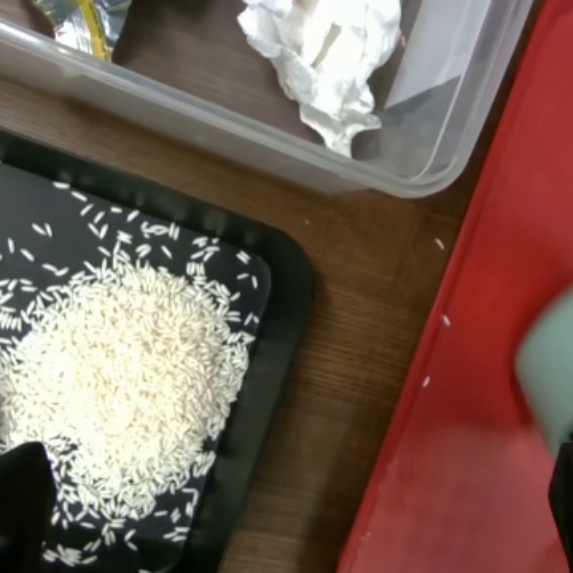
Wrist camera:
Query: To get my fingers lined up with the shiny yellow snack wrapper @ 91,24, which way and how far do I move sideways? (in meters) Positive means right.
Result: -0.087
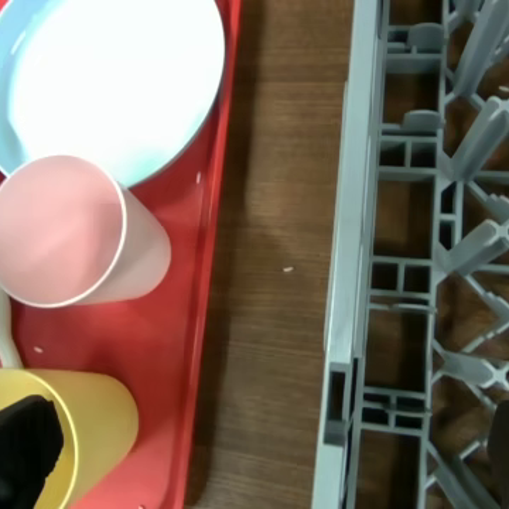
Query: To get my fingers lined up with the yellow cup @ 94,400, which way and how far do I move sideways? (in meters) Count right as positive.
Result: -0.091
